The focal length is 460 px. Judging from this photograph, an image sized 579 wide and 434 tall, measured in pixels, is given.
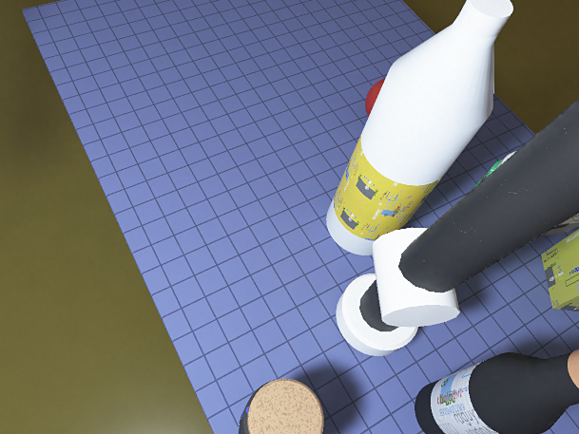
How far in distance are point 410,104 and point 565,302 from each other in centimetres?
34.2

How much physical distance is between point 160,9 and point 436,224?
594mm

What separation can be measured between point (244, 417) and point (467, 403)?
0.594 feet

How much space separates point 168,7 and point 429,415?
680mm

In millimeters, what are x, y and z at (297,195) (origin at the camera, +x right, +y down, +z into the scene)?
(9, -28, 587)

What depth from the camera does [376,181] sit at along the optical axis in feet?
1.438

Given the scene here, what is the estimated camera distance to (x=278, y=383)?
0.360 metres

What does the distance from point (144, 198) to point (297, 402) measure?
1.036 ft

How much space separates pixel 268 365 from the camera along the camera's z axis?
0.479 meters

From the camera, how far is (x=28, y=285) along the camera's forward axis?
1.084 meters

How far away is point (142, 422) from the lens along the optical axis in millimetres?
981

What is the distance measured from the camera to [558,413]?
0.329 meters

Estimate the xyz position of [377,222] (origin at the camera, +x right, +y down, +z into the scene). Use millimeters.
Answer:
(93, 6, 488)

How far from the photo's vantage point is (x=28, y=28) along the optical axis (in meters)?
1.490

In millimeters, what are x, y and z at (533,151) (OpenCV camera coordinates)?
(136, -36, 262)

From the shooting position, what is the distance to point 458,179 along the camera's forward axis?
638 mm

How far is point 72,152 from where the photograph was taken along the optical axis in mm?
1283

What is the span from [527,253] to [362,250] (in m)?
0.218
